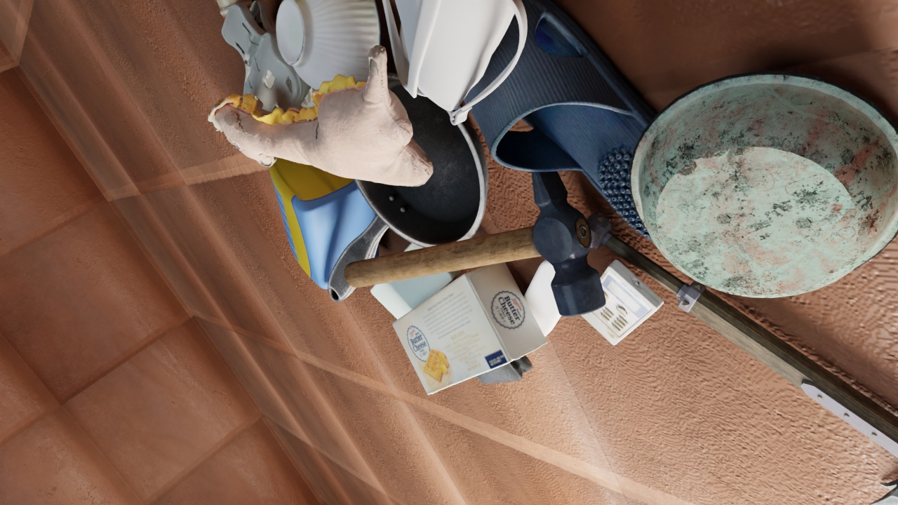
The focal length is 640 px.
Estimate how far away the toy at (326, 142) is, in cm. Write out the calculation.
Opposite edges: (208, 121), (411, 122)
Physical span across the view ≈ 19.2 cm
Span in pixels = √((411 − 208)² + (122 − 121)²) = 203 px
Distance from the camera = focal length × physical span / span in pixels = 640 × 19.2 / 203 = 60.5 cm
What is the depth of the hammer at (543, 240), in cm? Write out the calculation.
Opposite edges: (346, 283), (560, 177)
Physical span across the view ≈ 23.3 cm
Span in pixels = √((560 − 346)² + (283 − 177)²) = 239 px
Distance from the camera = focal length × physical span / span in pixels = 640 × 23.3 / 239 = 62.4 cm
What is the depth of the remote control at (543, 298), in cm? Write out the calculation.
Opposite edges: (537, 268), (546, 335)
Physical span across the view ≈ 7.1 cm
Span in pixels = √((546 − 537)² + (335 − 268)²) = 68 px
Distance from the camera = focal length × physical span / span in pixels = 640 × 7.1 / 68 = 66.8 cm
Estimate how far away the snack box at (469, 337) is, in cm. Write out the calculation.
Opposite edges: (409, 359), (525, 299)
Physical span across the view ≈ 15.2 cm
Span in pixels = √((525 − 409)² + (359 − 299)²) = 131 px
Distance from the camera = focal length × physical span / span in pixels = 640 × 15.2 / 131 = 74.3 cm
